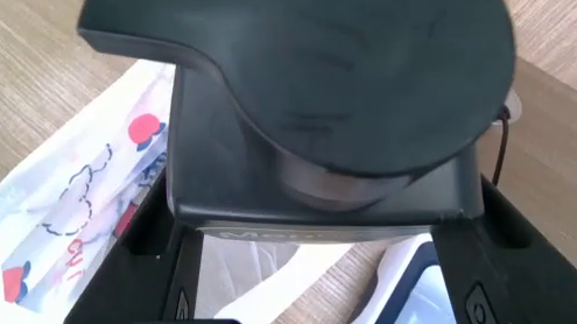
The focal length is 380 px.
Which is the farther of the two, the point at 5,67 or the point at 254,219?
the point at 5,67

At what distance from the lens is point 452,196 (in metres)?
0.080

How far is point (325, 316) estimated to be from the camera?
0.303 meters

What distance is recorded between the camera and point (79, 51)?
1.231ft

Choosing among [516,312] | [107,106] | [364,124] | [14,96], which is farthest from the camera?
[14,96]

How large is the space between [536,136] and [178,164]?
1.421 ft

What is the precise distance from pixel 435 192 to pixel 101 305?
69 mm

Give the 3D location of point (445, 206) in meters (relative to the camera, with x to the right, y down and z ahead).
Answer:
(0.032, 0.009, 0.079)

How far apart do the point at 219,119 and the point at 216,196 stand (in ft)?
0.050

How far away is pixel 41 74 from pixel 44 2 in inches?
3.68

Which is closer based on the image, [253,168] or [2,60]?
[253,168]

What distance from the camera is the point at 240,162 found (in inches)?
2.92

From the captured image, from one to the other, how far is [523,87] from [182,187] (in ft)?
1.509

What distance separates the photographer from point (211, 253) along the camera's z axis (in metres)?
0.302

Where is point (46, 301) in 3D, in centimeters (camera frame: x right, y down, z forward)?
(-16.9, 9.7, 26.0)

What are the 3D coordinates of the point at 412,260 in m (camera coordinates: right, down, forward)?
(0.086, 0.068, 0.267)

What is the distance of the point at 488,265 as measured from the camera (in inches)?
3.11

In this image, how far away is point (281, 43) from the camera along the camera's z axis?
4.8cm

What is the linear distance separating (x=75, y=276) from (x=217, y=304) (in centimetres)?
10.6

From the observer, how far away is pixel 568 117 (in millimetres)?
416

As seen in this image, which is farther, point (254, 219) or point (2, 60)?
point (2, 60)

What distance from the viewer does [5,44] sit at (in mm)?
368

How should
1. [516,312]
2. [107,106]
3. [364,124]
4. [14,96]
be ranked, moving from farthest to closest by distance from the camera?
1. [14,96]
2. [107,106]
3. [516,312]
4. [364,124]
